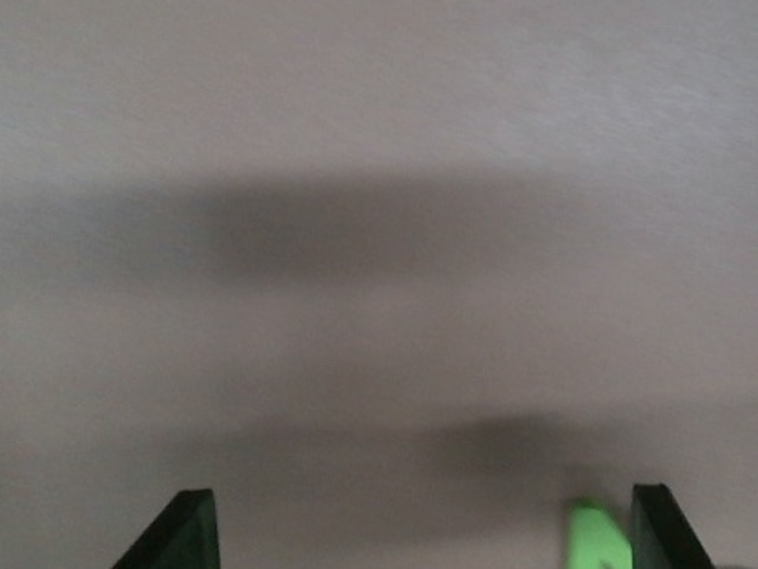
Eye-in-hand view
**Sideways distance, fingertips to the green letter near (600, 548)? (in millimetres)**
Right by 48 mm

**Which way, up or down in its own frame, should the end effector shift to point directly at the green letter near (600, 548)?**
Down

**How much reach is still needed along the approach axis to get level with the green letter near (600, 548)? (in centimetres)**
3.3 cm

